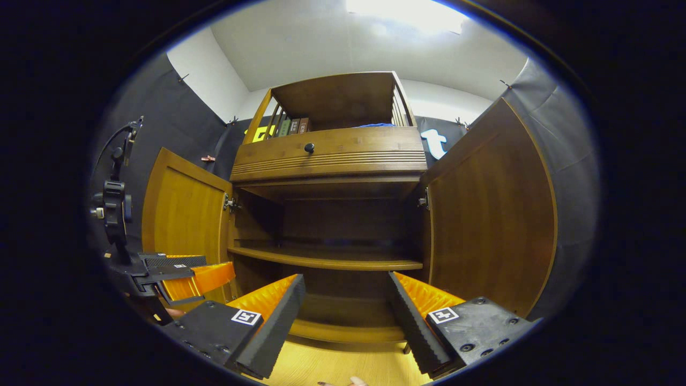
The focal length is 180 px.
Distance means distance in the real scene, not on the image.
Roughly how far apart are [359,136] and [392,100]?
493 mm

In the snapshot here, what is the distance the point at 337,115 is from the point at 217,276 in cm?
91.7

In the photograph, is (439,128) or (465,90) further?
(465,90)

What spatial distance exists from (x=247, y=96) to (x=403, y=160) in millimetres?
2387

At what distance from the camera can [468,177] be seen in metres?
0.204

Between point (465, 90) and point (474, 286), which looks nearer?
point (474, 286)

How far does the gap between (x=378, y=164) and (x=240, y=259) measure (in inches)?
20.75

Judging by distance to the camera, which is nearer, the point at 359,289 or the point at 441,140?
the point at 359,289

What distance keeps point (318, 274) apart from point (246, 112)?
198.1 cm

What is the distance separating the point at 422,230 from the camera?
37.7 cm

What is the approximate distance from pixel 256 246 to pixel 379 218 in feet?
1.606

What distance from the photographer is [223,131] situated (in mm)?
1018

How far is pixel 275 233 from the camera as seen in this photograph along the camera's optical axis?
671 millimetres

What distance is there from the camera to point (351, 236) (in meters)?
0.673

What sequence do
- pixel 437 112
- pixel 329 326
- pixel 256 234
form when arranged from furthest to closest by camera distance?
pixel 437 112 > pixel 256 234 > pixel 329 326

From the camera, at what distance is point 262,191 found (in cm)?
51.4

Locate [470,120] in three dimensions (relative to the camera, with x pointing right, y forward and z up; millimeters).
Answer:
(1106, 1066, 758)

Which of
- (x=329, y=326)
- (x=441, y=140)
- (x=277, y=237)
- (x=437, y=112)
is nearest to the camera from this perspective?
(x=329, y=326)

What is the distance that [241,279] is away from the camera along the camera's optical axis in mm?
442

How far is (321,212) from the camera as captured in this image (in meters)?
0.717

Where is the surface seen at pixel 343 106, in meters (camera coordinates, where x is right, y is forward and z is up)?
(-0.004, 0.758, 0.518)

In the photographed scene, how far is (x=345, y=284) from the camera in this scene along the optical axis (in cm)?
64.6

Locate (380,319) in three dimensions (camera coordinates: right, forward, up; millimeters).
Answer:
(122, 439, -476)
